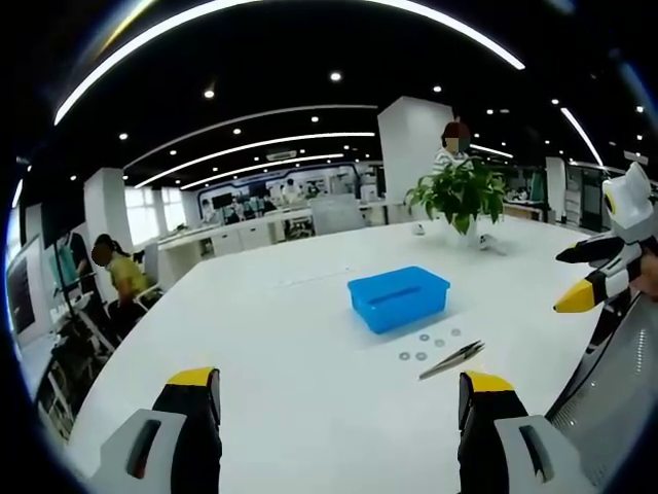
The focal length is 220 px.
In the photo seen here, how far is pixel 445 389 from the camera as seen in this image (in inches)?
8.45

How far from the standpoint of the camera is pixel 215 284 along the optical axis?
0.662 metres

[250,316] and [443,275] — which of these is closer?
[250,316]

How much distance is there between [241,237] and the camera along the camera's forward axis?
8.140 feet

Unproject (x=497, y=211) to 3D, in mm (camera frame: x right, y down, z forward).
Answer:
(560, -198, 609)

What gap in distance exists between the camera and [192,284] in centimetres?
68.6

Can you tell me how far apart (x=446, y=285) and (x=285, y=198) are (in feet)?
17.027

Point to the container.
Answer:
[398,296]

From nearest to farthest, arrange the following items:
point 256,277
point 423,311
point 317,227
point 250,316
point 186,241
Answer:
1. point 423,311
2. point 250,316
3. point 256,277
4. point 317,227
5. point 186,241

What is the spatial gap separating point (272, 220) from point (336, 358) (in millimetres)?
2580

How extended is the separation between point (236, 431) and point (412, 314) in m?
0.324

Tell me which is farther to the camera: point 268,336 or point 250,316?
point 250,316

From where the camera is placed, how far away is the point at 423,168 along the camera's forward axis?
9.002 ft

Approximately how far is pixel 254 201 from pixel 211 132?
214.6cm

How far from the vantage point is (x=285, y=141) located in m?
4.327

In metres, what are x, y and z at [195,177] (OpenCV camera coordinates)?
(-4.125, -2.544, 4.779)

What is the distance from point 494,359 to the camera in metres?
0.234

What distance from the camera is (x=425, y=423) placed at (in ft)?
0.583
